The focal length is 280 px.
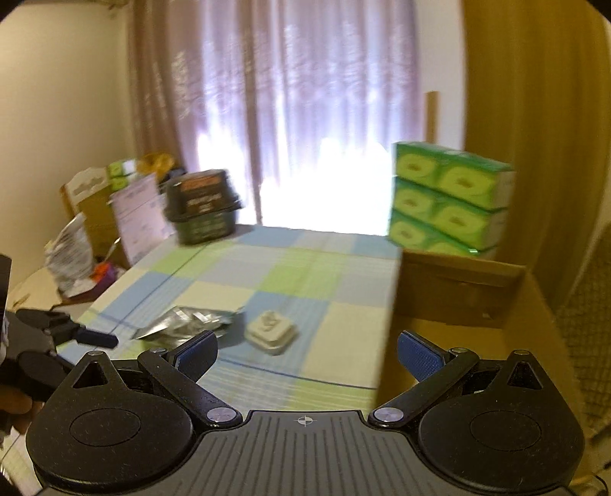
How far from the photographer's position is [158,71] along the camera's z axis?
1.35m

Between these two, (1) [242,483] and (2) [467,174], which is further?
(2) [467,174]

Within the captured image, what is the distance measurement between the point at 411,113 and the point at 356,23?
0.56 m

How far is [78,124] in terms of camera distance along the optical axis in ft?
4.00

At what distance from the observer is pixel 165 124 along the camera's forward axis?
4.999ft

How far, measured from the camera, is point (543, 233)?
0.58 m

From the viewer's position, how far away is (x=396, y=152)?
58.6 centimetres

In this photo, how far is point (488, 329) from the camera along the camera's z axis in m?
0.41

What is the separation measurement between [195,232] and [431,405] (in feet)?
2.32

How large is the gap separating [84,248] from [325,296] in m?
1.10

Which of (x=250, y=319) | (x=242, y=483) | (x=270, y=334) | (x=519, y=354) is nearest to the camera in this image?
(x=242, y=483)

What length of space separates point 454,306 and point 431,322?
1.98 inches

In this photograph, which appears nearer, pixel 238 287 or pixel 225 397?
pixel 225 397

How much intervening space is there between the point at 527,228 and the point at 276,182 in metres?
1.28

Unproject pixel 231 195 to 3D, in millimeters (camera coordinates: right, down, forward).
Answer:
(-180, -169, 702)

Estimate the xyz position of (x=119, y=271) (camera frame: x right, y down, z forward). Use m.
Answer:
(-0.822, 0.040, 1.099)

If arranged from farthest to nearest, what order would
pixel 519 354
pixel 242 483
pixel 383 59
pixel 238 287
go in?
pixel 383 59 → pixel 238 287 → pixel 519 354 → pixel 242 483

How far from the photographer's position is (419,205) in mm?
575

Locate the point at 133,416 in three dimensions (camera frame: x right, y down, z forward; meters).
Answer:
(-0.038, 0.035, 0.049)

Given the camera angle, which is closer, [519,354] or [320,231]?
[519,354]

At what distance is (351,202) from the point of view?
1.54 m

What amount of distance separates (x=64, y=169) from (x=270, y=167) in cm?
129.3

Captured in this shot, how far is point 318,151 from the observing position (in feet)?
4.74
